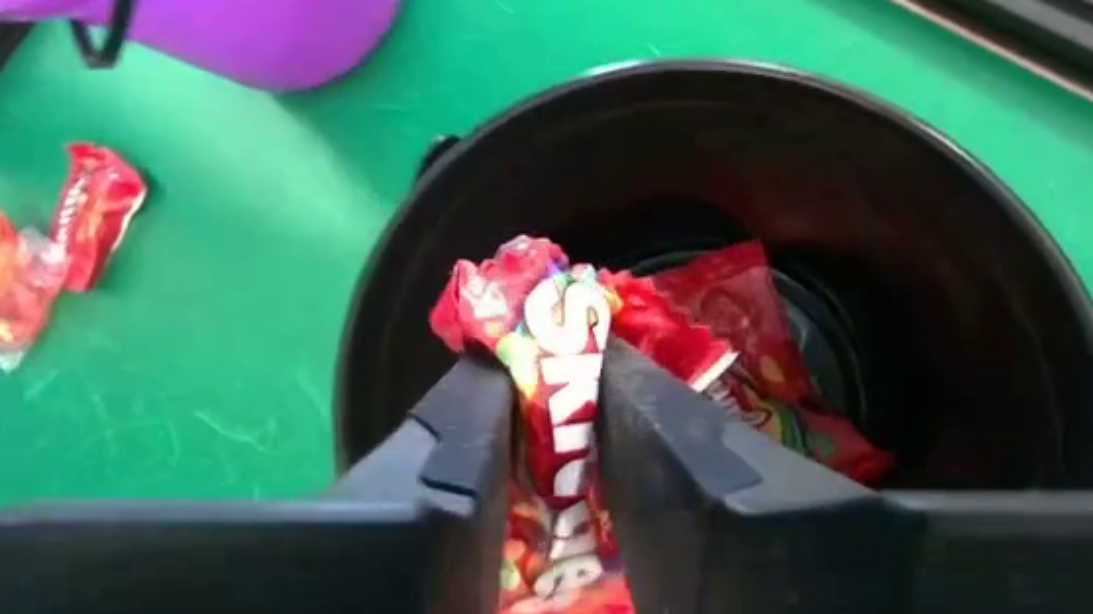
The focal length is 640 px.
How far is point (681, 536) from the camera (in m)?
0.068
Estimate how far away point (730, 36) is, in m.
0.254
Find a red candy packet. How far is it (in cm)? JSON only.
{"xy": [103, 191], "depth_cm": 34.2}
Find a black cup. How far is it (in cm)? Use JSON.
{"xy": [677, 157], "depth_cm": 16.9}
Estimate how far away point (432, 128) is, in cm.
29.4
